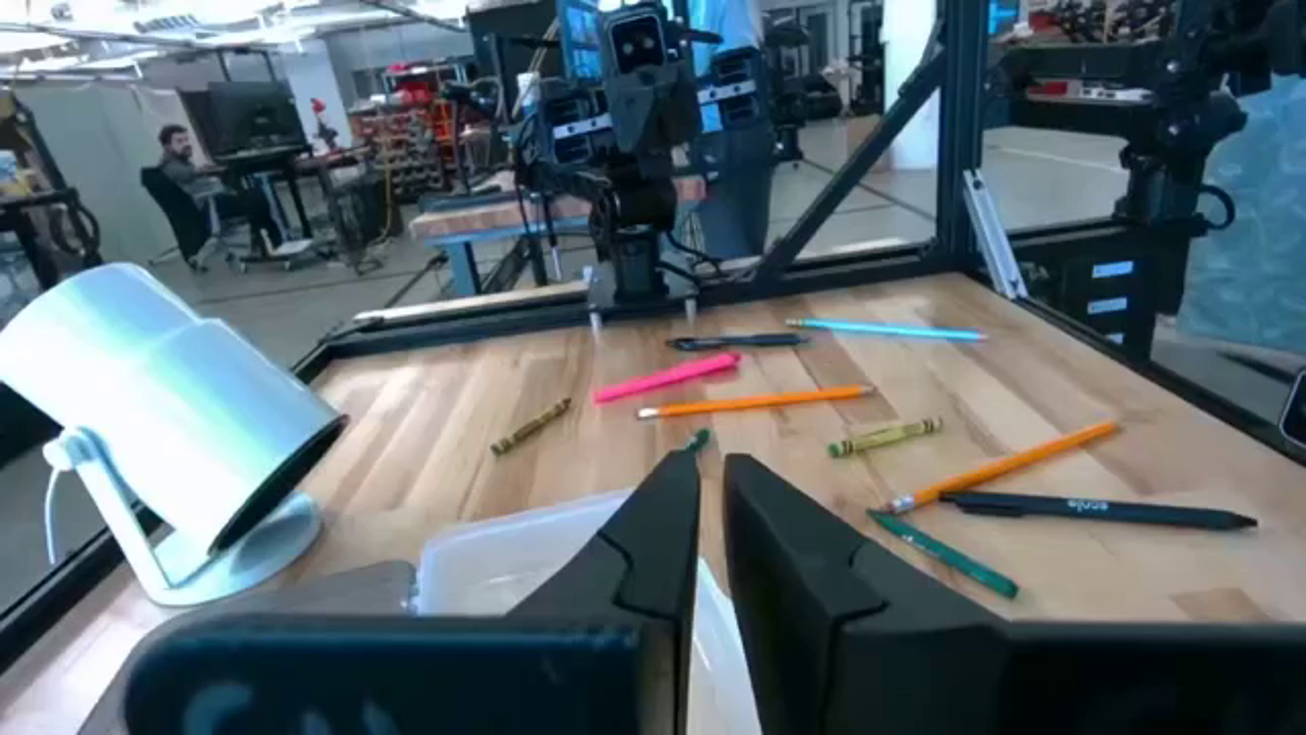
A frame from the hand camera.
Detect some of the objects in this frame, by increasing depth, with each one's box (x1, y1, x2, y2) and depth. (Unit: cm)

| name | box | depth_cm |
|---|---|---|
| white desk lamp | [0, 263, 345, 606] | 35.0 |
| clear plastic container | [416, 490, 759, 735] | 35.9 |
| black pen | [941, 492, 1257, 531] | 36.6 |
| orange pencil | [882, 421, 1118, 514] | 39.0 |
| olive crayon | [828, 416, 943, 457] | 45.0 |
| pink highlighter | [594, 353, 741, 404] | 59.1 |
| computer monitor | [208, 82, 306, 157] | 473.4 |

